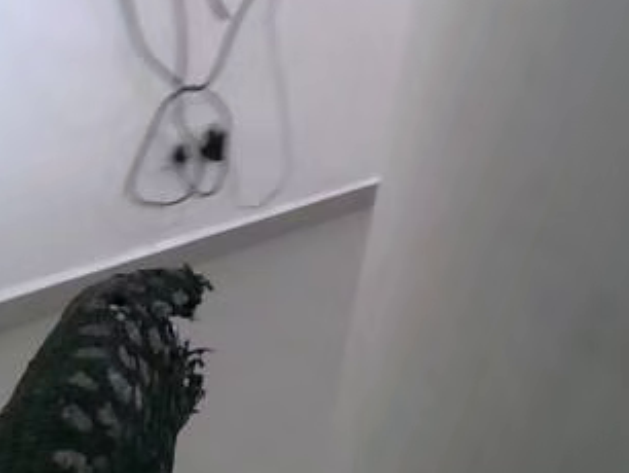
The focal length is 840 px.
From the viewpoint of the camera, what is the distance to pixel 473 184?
0.065 m

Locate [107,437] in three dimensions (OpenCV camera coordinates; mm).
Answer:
(-17, 17, 68)

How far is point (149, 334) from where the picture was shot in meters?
0.083

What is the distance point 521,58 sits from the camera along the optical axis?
0.059m

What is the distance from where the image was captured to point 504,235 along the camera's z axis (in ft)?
0.208

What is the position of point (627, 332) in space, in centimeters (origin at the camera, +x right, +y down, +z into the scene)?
(2.3, 0.7, 6.0)

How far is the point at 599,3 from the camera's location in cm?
5.4

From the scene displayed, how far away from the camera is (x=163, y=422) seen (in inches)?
3.11

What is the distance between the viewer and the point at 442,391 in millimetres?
65

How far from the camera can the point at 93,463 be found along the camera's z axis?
0.065 meters

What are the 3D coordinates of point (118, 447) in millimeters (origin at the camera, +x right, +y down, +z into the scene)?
(-16, 18, 68)

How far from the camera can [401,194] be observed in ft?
0.229
